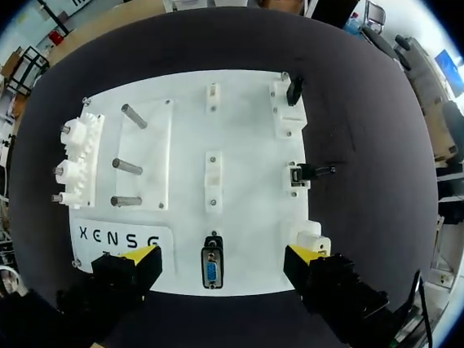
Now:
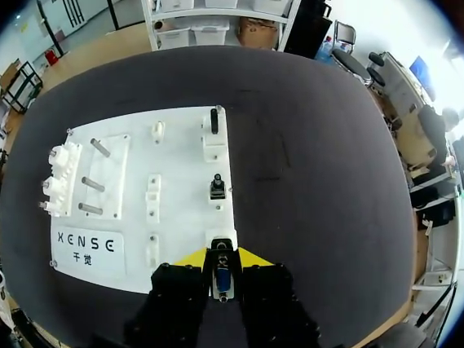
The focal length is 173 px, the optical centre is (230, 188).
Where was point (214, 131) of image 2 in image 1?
[291, 102]
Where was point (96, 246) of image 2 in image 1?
[134, 244]
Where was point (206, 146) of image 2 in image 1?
[283, 119]
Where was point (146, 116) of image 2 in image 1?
[193, 78]
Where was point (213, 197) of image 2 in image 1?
[294, 183]
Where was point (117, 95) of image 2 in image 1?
[146, 56]
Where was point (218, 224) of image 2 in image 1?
[293, 214]
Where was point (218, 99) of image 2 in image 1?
[278, 66]
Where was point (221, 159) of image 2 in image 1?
[295, 136]
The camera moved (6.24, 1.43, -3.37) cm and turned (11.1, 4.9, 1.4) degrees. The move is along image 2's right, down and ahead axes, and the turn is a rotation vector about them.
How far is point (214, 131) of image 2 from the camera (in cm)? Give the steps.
Same point in image 1: (291, 102)
Lens distortion: too large to triangulate
Estimated depth ≈ 19.4 cm
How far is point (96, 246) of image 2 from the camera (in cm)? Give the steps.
Same point in image 1: (134, 244)
Lens distortion: too large to triangulate
Estimated depth ≈ 16.5 cm
